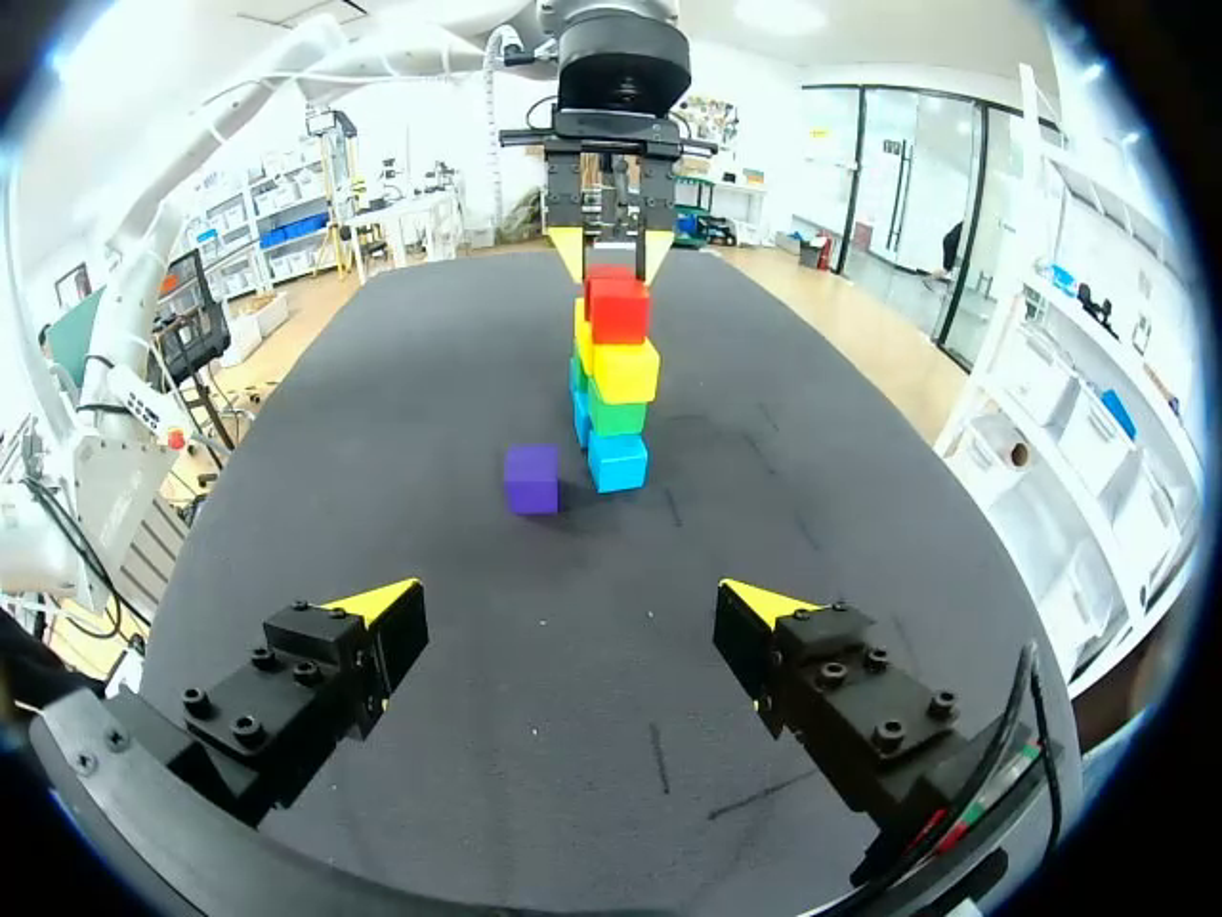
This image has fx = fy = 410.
The red cube near (x=617, y=300) appears at a camera distance of 20.5 centimeters.
The purple cube near (x=531, y=467) measures 3.0 centimeters across.
As the crow flies, the yellow cube near (x=625, y=367) to the red cube near (x=617, y=300) is 3.7 centimeters.
